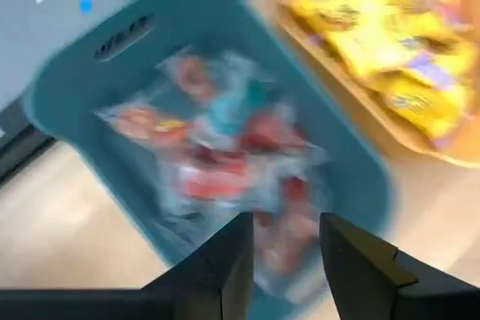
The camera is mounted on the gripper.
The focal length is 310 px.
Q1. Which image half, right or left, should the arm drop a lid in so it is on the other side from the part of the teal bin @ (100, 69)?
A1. right

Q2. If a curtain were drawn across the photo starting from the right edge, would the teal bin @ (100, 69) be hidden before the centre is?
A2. no

